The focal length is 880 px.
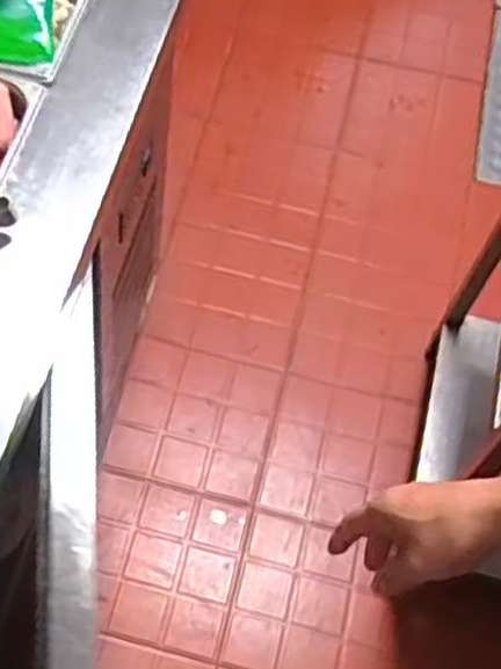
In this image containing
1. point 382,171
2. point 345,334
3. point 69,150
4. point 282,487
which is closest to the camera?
point 69,150

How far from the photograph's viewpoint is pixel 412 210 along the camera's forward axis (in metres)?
2.073

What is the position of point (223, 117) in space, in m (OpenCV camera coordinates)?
(-0.067, -0.475, 2.072)

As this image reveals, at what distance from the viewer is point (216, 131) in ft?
6.696

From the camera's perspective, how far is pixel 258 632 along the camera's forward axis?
145.7 centimetres

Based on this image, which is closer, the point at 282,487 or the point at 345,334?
the point at 282,487

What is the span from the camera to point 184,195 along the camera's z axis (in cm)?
194.0

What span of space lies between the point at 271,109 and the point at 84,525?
1549 mm

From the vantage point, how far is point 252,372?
1776 millimetres

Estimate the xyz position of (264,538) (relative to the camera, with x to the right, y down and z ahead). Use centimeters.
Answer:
(2.8, 36.7, 156.8)

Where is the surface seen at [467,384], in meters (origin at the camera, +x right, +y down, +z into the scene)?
(0.376, 0.092, 1.607)

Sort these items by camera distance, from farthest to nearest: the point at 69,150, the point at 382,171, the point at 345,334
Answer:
the point at 382,171, the point at 345,334, the point at 69,150

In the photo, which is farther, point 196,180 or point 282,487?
point 196,180

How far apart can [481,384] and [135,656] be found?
76.3 cm

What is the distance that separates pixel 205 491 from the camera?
63.24 inches

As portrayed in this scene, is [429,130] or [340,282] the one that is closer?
[340,282]

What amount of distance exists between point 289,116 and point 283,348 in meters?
0.621

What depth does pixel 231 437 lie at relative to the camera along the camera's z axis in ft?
5.580

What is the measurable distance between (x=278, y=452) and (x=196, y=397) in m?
0.193

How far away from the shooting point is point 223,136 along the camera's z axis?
205.5cm

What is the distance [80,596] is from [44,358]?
0.841 feet

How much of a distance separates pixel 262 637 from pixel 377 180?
1.099 metres

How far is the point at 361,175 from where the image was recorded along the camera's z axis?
2101 mm
